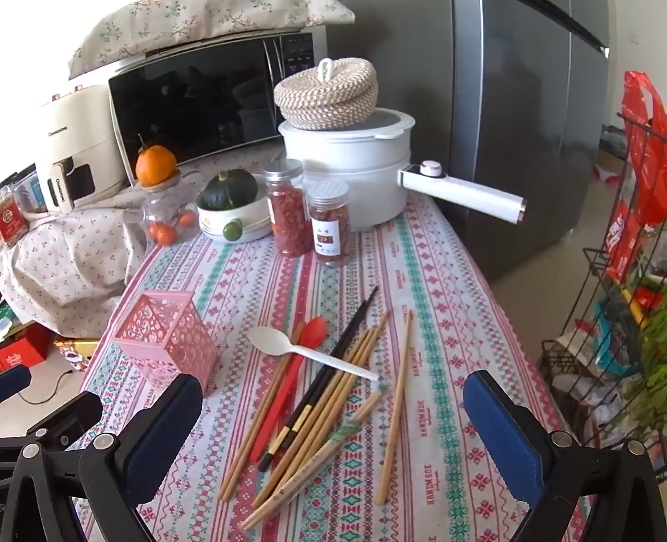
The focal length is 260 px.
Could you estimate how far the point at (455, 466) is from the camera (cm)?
Roughly 23.0 centimeters.
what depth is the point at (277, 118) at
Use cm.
It's 63.2 centimeters away.
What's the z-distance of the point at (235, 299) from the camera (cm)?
About 43.1 centimeters.
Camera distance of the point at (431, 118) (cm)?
The point at (431, 118) sits about 58.3 centimeters away.
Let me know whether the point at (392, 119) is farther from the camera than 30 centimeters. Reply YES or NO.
YES
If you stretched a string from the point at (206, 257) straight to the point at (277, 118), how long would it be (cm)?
Best guess: 36.6 centimeters.
